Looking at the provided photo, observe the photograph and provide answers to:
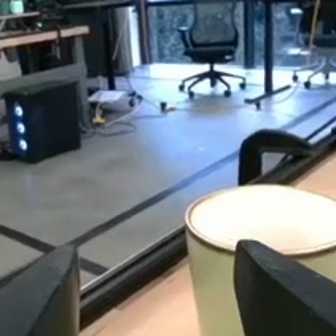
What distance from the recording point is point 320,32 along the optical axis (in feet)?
14.48

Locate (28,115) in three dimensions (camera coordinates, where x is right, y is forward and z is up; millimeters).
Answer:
(-907, 3246, 339)

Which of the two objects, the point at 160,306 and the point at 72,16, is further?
the point at 72,16

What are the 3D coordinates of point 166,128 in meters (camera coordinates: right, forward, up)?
(-0.026, 3.981, 0.304)

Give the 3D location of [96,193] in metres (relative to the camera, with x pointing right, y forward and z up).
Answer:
(-0.404, 2.838, -0.141)

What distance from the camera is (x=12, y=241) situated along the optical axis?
91.52 inches

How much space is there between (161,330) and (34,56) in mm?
3346

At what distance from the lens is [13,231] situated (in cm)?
241.6

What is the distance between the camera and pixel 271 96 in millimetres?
4722

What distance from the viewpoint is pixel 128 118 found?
430.0cm

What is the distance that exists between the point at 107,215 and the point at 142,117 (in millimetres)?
1889

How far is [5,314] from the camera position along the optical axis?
7.0 cm

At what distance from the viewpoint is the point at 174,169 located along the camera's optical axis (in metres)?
3.11

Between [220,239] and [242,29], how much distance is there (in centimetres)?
502.8

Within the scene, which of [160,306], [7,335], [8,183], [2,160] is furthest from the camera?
[2,160]

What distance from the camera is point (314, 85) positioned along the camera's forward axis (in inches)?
199.64

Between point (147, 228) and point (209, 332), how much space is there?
211.2 centimetres

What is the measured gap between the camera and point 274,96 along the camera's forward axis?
4740mm

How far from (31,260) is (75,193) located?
0.76m

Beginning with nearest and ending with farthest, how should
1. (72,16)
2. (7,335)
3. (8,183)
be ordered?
(7,335) < (8,183) < (72,16)

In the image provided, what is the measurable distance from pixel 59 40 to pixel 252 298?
3.55 meters

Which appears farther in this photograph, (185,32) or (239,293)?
(185,32)

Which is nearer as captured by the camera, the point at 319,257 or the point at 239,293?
the point at 239,293
